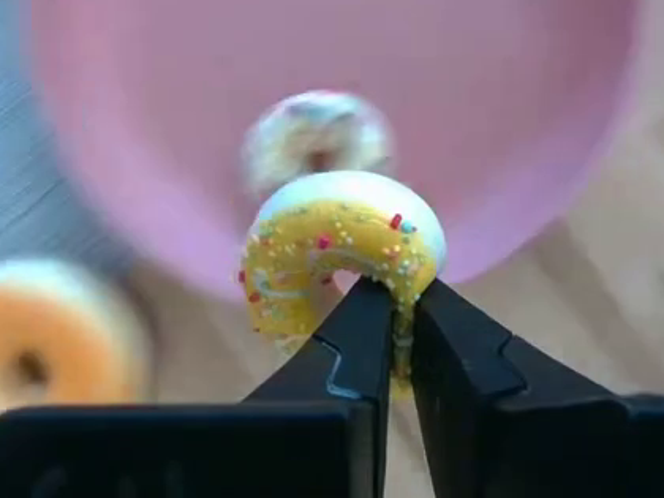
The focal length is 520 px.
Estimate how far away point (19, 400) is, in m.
0.184
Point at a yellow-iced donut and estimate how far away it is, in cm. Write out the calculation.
Position in the image: (345, 220)
Edges: (248, 237), (425, 287)
Size in the image = sqrt((425 - 248)^2 + (287 - 237)^2) = 184 px
True size: about 3.5 cm
Distance from the camera = focal length * true size / size in the image = 520 * 3.5 / 184 = 9.9 cm
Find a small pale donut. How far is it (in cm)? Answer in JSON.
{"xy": [35, 339], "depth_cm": 17.8}
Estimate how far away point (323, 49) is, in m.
0.179
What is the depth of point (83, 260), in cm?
20.1
